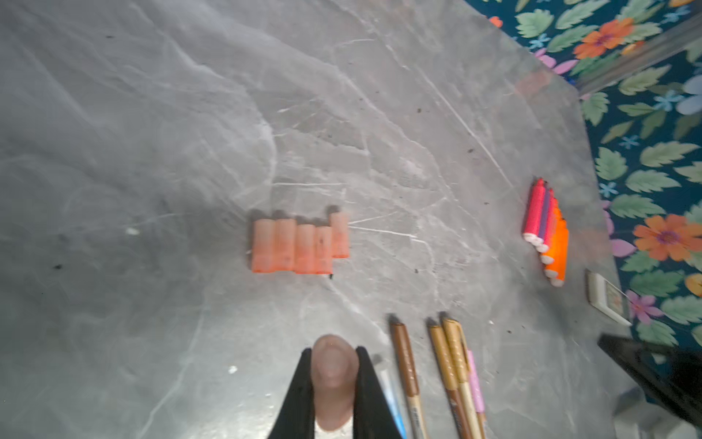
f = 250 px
The distance from the camera to the point at [471, 251] is 303 mm.
In terms of distance to the camera, between the point at [97, 237] and the brownish translucent pen cap at [333, 383] the larger belongs to the point at [97, 237].
The distance between the lens and the point at [173, 154] is 170 mm.
The estimated depth of the point at [225, 15] from the camera is 207 mm.
Between the brownish translucent pen cap at [333, 383] and the point at [467, 390], the distance is 236 mm.
The depth of the point at [599, 302] is 421 mm.
Seen from the camera, the point at [591, 68] lies at a depth of 589 mm.
